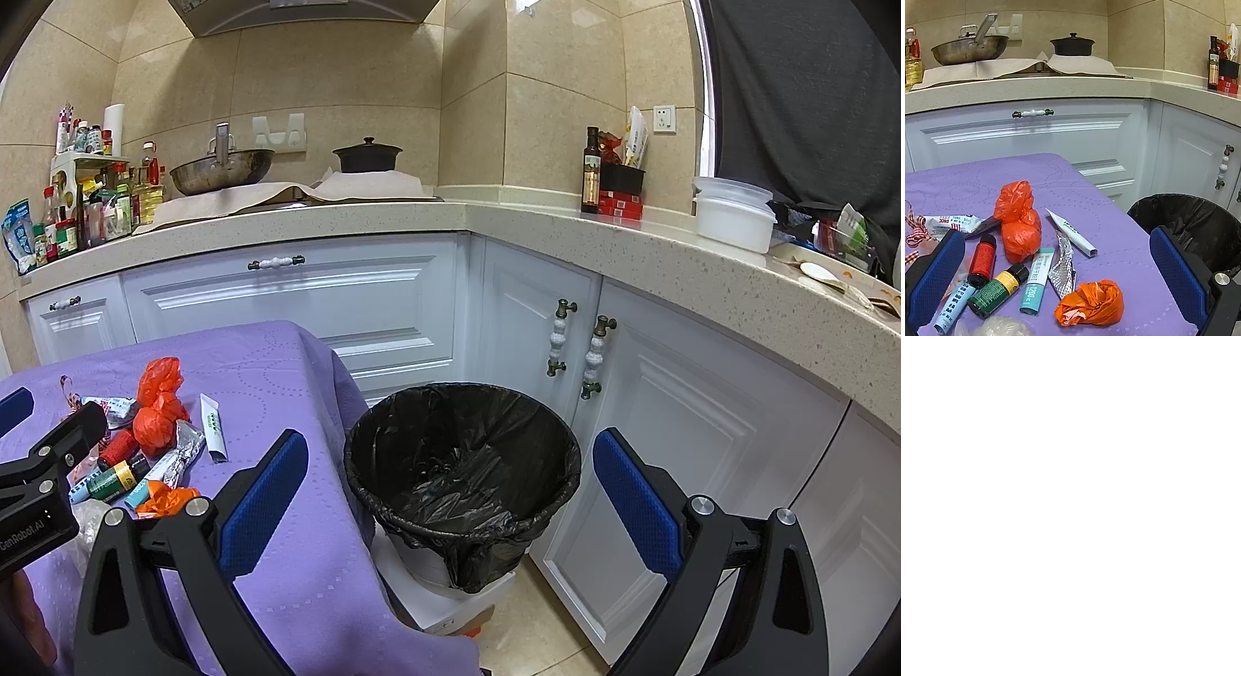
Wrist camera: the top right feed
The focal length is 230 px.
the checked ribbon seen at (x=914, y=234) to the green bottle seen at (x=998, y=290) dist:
12.0 cm
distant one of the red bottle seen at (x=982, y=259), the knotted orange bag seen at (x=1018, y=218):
The knotted orange bag
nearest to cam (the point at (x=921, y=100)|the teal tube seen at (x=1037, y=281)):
The teal tube seen at (x=1037, y=281)
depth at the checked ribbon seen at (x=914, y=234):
20.7 cm
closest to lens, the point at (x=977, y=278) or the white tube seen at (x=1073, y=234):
The point at (x=977, y=278)
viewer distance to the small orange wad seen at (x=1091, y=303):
16.9 cm
